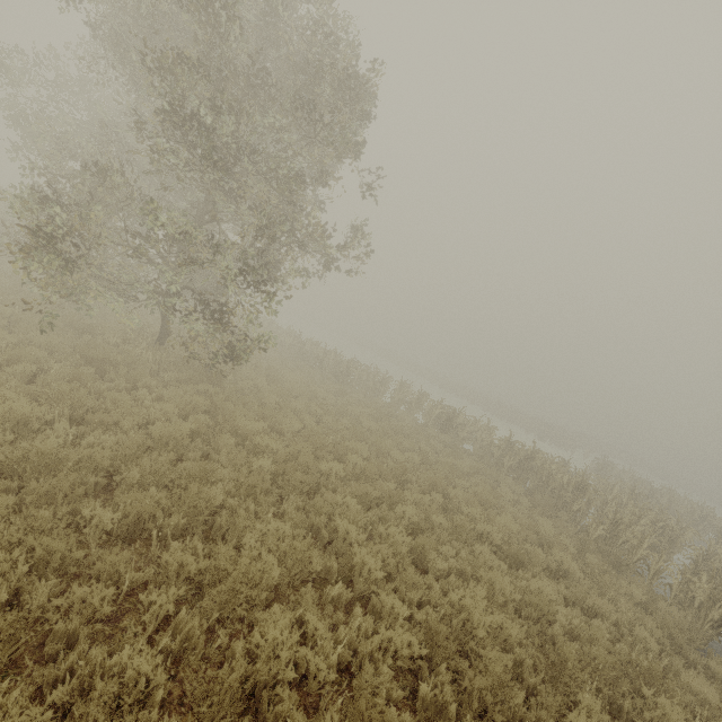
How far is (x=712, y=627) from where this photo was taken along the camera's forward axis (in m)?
8.47

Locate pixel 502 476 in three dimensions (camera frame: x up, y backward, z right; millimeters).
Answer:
(-4579, -14297, 5607)

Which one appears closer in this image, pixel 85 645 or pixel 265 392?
pixel 85 645

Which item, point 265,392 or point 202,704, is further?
point 265,392

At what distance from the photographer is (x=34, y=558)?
3652 millimetres

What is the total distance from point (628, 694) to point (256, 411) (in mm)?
9479

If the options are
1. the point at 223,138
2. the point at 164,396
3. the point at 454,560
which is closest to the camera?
the point at 454,560

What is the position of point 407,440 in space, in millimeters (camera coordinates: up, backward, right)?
(-3041, -13805, 1790)

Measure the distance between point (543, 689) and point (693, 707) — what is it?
3.47m

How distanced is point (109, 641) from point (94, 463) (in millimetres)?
2764

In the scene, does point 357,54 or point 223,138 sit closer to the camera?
point 223,138

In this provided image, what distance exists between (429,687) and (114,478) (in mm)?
5142

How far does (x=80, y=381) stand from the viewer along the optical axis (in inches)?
313

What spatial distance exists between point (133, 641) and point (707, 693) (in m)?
8.70

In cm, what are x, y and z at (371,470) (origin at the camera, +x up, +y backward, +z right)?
(-282, -924, 27)

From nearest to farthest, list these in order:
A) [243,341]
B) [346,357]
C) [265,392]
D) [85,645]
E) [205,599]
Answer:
[85,645] → [205,599] → [243,341] → [265,392] → [346,357]

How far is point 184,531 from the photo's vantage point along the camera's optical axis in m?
5.31

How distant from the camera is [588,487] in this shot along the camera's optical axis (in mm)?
13266

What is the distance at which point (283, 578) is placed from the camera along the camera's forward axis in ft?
16.8

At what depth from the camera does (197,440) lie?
768cm

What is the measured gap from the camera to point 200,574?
477 centimetres

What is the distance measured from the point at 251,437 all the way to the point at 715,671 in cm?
1015
